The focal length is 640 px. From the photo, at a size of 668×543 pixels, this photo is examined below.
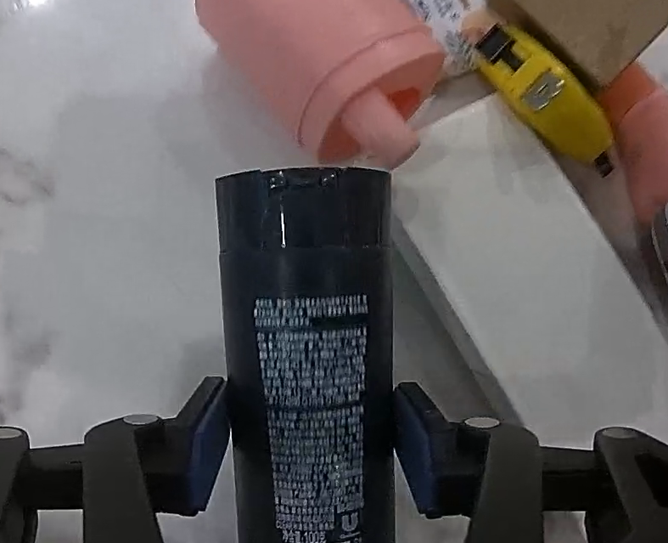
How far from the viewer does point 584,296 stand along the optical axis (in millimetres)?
181

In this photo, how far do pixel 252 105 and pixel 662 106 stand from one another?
15.0cm

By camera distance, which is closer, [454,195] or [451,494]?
[451,494]

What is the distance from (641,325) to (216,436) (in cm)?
13.1

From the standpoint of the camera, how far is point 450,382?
0.654 feet

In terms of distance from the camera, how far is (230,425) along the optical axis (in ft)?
0.448

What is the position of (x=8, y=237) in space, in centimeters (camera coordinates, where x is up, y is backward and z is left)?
(1.1, -19.7, 11.1)

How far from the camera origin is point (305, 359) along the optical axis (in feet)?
0.420

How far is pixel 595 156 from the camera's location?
201 millimetres

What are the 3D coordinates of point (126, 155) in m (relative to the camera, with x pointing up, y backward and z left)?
(0.040, -0.211, 0.072)

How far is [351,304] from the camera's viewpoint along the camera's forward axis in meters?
0.130

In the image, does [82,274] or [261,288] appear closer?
[261,288]

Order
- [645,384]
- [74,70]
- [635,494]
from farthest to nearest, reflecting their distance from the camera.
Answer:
1. [74,70]
2. [645,384]
3. [635,494]

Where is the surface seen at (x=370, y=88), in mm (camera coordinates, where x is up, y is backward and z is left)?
(52, -175, -11)

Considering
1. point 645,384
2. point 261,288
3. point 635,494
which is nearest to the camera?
point 635,494

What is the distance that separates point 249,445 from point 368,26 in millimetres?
120

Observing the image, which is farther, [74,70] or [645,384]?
[74,70]

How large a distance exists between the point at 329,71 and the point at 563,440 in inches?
4.85

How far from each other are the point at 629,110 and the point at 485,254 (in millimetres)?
90

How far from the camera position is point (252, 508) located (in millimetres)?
134

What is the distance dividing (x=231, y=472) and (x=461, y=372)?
7.9cm

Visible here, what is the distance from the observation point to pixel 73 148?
209mm

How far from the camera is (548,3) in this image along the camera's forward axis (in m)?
0.181
